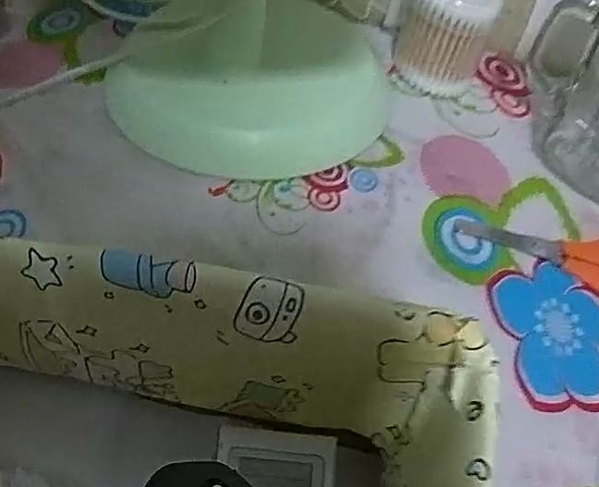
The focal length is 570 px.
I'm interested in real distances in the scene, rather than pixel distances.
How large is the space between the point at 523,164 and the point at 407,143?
0.08 m

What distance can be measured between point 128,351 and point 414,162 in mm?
210

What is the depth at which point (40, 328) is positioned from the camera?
17.0cm

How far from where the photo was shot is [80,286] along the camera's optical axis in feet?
0.51

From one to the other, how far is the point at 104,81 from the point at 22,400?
0.21 m

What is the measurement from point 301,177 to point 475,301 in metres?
0.11

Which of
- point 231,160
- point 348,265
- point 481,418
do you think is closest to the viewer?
point 481,418

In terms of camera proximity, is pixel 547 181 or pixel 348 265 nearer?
pixel 348 265

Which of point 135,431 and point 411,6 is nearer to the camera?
point 135,431

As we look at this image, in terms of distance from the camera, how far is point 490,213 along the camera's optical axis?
1.031 ft

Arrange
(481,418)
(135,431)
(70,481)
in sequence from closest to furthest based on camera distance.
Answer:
(481,418), (70,481), (135,431)

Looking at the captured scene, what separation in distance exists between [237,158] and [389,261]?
96mm

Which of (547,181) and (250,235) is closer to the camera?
(250,235)

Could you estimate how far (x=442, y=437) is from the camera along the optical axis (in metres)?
0.15

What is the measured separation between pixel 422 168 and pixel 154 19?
0.626 feet

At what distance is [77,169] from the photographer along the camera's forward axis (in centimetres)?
29.8

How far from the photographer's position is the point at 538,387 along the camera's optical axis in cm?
25.7

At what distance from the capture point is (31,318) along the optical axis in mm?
166

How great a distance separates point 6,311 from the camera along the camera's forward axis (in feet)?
0.55

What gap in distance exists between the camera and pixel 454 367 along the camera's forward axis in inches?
6.04

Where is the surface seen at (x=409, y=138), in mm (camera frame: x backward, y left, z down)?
(-339, -68, -65)

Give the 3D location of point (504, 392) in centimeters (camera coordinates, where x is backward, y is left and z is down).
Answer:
(-25.3, -9.9, 6.5)

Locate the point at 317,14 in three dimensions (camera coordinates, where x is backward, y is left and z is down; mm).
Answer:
(-364, -17, -156)
